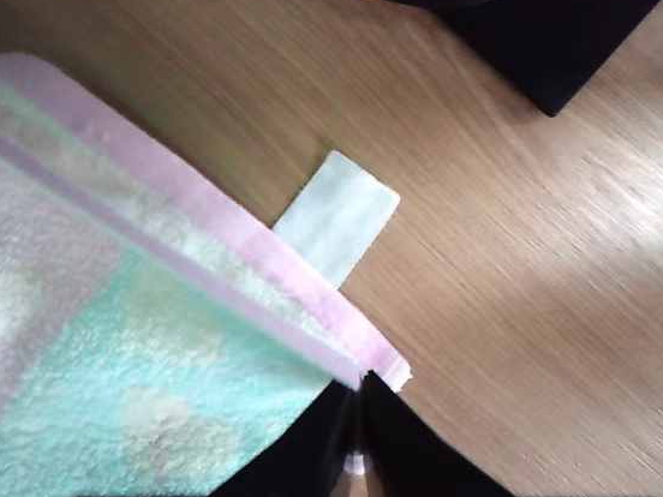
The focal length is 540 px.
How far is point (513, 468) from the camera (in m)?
0.18
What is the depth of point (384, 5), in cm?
19.8
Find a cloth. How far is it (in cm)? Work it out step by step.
Position in the image: (336, 216)
Edges: (305, 258), (368, 173)
Apparent size = √((368 - 305)² + (258 - 173)²) = 106 px
Physical size ≈ 3.7 cm
Depth = focal length · physical size / apparent size = 540 · 3.7 / 106 = 18.8 cm
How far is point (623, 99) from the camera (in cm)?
20.7
